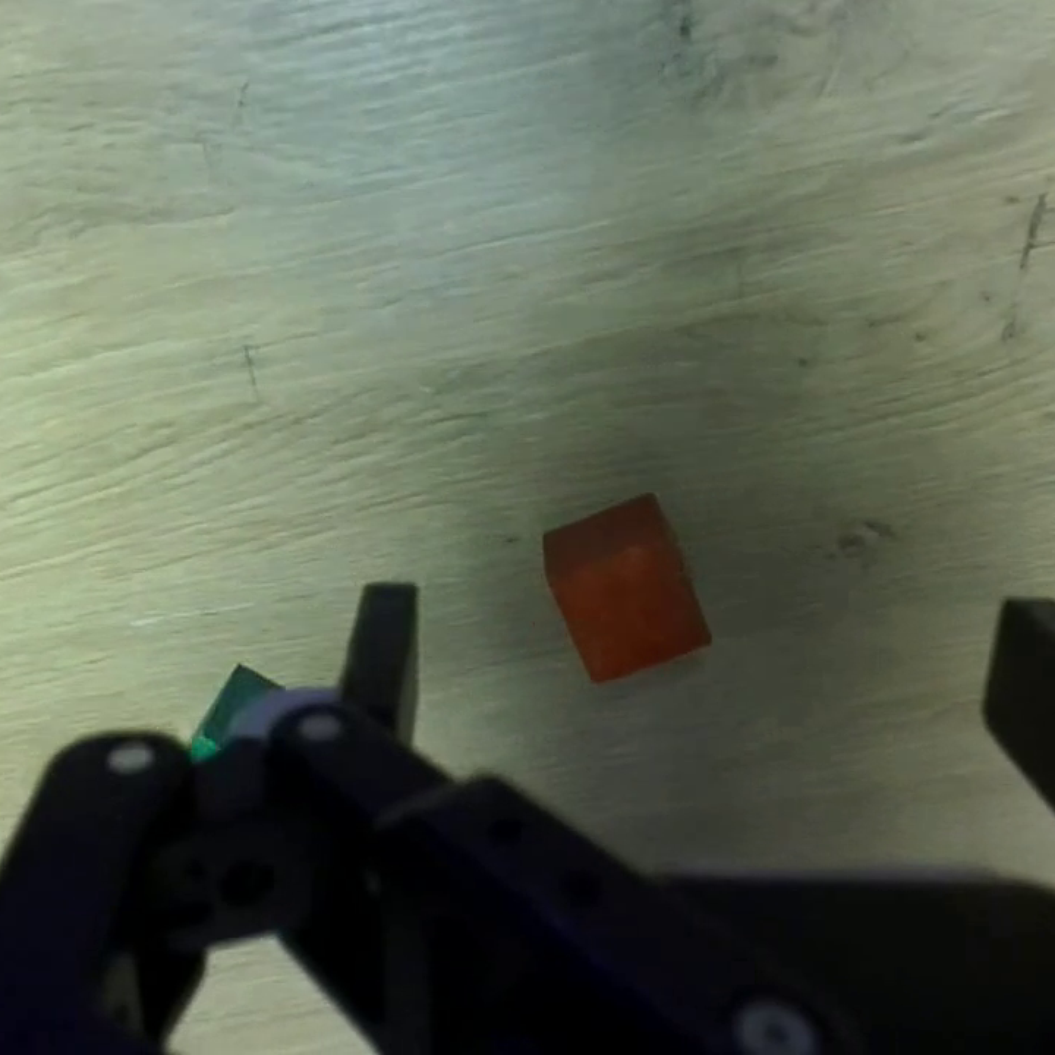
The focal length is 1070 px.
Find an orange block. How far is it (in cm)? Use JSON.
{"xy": [613, 554], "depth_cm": 31.6}
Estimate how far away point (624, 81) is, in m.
0.308
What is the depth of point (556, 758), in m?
0.380
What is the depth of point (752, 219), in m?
0.319
